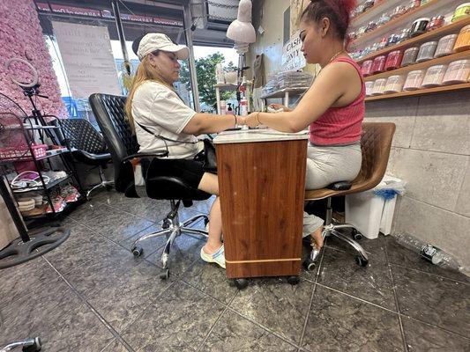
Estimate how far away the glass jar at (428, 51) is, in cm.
101.0
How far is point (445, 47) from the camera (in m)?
0.935
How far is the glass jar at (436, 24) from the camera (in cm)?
98.1
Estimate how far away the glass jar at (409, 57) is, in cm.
109.4
